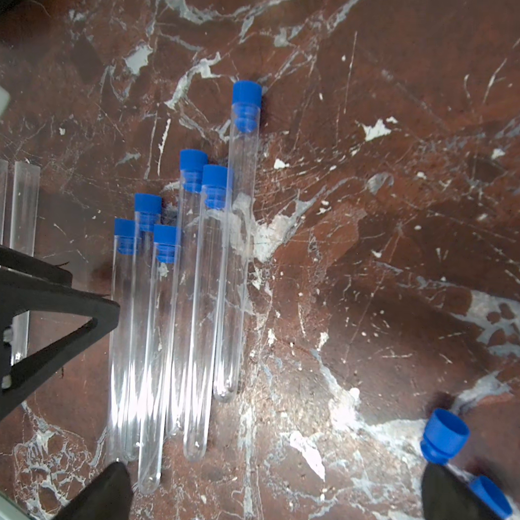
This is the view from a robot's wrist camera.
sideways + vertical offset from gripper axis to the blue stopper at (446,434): 3 inches right; 1 inch down
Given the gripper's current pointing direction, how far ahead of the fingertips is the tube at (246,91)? around 5 inches
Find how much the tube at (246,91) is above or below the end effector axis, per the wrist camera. 4 inches up
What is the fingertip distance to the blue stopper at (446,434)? around 3 inches
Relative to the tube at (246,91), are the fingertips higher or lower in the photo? lower
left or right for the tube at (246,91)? left
